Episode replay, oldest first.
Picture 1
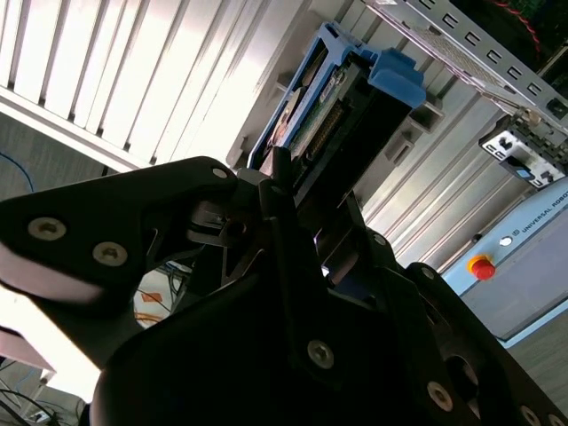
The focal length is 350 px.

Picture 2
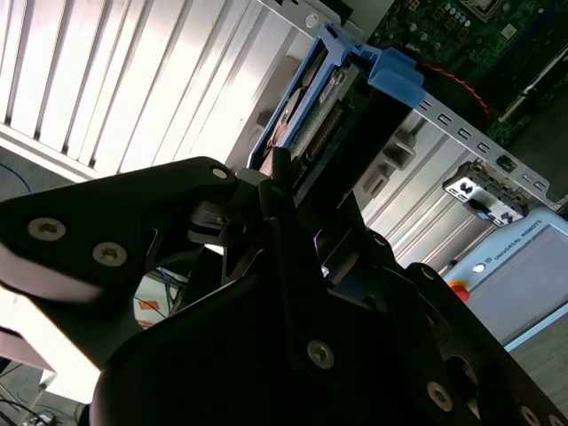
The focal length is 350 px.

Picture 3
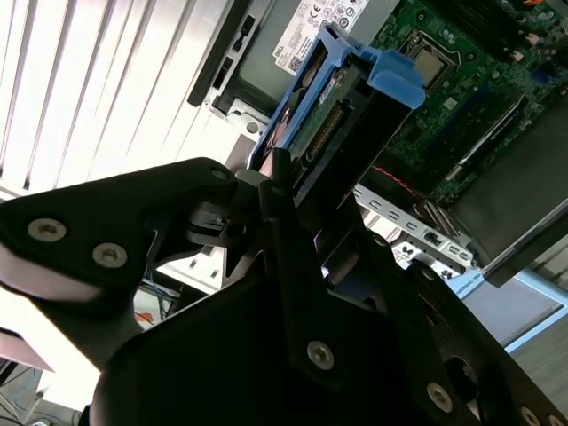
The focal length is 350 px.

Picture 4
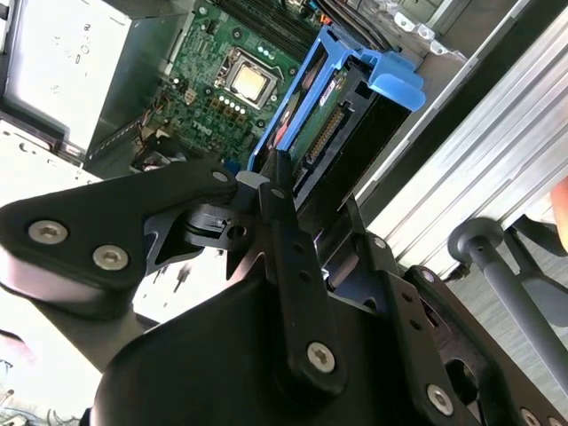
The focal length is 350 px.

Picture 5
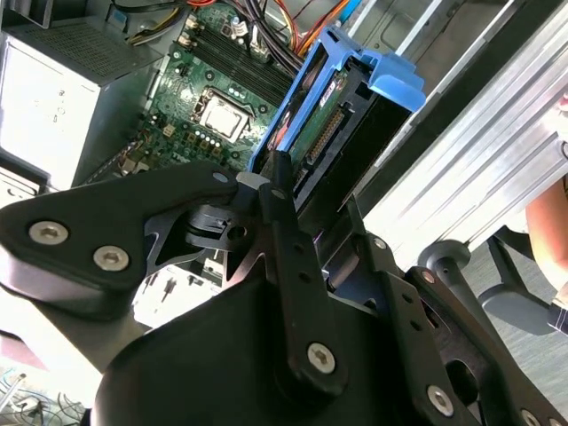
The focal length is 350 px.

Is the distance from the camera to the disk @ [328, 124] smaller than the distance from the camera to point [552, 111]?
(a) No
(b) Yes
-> (b) Yes
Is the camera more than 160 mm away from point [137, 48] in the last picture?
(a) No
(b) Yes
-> (b) Yes
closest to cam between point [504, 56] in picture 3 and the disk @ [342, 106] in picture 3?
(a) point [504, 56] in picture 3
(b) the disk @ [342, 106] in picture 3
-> (b) the disk @ [342, 106] in picture 3
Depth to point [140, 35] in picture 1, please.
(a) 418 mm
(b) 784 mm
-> (a) 418 mm
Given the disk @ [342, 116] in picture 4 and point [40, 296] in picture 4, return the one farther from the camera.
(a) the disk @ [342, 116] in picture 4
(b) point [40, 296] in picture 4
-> (a) the disk @ [342, 116] in picture 4
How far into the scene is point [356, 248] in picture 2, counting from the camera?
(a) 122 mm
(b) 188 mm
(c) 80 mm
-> (a) 122 mm
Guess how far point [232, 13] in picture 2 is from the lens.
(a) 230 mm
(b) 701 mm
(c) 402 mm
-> (c) 402 mm
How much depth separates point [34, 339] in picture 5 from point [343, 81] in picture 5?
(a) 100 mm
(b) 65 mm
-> (b) 65 mm
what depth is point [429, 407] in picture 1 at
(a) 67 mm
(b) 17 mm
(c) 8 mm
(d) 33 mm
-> (a) 67 mm
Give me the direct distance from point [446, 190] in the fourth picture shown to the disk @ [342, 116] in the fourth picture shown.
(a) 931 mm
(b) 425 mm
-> (b) 425 mm
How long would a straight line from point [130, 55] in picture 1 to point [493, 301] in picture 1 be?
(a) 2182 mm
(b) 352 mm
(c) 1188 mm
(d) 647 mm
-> (d) 647 mm
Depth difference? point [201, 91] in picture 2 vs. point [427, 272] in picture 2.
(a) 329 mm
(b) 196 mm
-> (a) 329 mm
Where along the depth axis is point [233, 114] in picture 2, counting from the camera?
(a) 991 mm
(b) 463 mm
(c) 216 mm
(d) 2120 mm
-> (b) 463 mm
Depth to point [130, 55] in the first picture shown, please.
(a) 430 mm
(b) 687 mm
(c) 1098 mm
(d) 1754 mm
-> (a) 430 mm
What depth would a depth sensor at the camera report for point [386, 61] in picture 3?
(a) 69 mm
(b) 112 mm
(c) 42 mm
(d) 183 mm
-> (b) 112 mm
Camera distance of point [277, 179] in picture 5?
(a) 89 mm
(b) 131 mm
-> (b) 131 mm
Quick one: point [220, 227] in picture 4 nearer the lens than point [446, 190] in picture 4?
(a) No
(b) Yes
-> (b) Yes
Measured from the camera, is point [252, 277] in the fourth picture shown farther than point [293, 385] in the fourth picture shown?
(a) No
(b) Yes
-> (b) Yes
